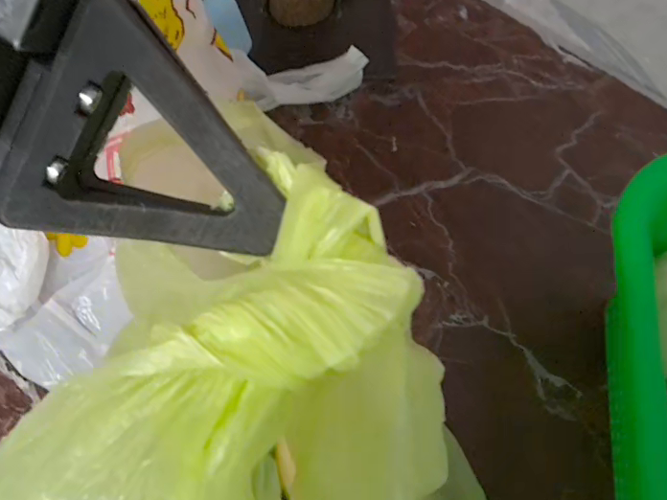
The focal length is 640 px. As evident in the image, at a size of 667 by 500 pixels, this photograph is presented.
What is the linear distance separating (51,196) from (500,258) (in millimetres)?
379

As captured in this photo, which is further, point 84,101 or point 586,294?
point 586,294

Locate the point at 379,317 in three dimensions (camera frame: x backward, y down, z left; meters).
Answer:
(-0.149, 0.013, -0.008)

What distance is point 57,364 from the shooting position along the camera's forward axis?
1.249 feet

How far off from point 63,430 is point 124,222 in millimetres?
55

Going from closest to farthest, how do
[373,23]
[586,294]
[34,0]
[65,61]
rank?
[34,0]
[65,61]
[586,294]
[373,23]

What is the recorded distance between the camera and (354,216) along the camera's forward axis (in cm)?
17.6

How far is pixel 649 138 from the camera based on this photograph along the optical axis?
0.562m

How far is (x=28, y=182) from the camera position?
6.33 inches

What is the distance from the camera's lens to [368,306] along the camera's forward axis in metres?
0.150

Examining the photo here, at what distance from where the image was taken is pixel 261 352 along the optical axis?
14.2cm

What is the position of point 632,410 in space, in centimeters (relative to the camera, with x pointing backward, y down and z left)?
(-36.6, 6.6, -12.3)

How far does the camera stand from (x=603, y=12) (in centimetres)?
59.5

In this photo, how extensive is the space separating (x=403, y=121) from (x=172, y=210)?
0.382m

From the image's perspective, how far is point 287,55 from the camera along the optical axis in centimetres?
54.8

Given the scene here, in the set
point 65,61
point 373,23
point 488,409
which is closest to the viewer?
point 65,61

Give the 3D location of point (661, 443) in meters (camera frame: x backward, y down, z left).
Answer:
(-0.355, 0.076, -0.130)

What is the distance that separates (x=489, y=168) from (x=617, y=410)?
171 mm

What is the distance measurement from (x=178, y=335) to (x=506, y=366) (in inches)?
13.88

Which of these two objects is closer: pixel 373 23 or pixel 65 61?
pixel 65 61

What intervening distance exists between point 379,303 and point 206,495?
0.054 metres

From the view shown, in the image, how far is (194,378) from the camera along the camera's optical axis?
142 millimetres
